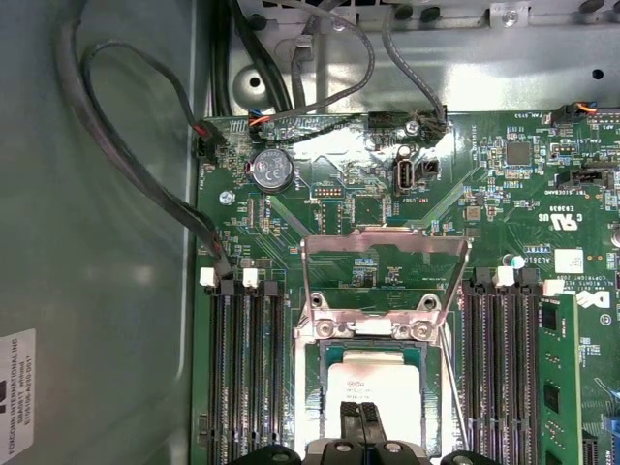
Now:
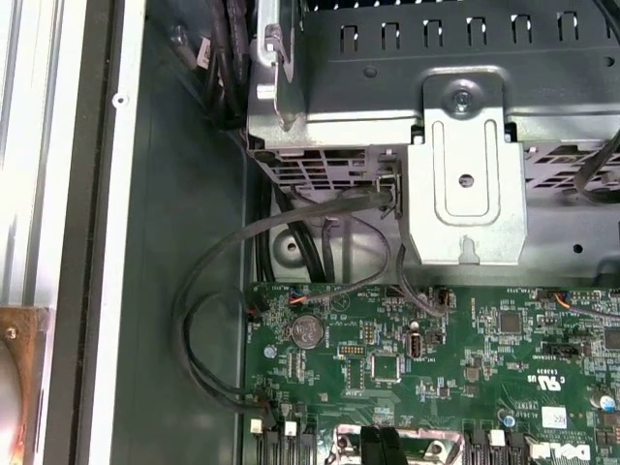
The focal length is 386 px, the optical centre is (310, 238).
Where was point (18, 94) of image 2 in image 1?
out of view
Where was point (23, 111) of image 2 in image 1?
out of view
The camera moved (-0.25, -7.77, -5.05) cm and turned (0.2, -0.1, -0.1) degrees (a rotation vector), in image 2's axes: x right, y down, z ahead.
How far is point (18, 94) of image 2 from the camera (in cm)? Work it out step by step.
Same point in image 1: out of view, so can't triangulate
Estimated depth: about 23.7 cm
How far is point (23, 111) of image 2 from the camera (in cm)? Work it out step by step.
Same point in image 1: out of view, so can't triangulate
Estimated depth: about 23.8 cm
